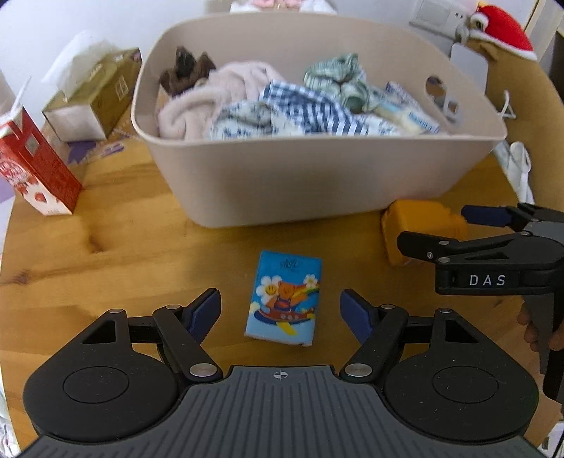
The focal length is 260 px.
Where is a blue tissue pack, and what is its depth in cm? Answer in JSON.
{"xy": [282, 310], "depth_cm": 18.3}
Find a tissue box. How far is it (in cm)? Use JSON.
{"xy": [91, 113], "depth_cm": 22.4}
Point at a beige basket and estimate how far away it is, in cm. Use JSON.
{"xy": [261, 180], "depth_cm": 15.1}
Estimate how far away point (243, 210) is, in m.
0.189
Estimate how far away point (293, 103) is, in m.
0.166
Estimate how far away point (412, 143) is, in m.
0.133
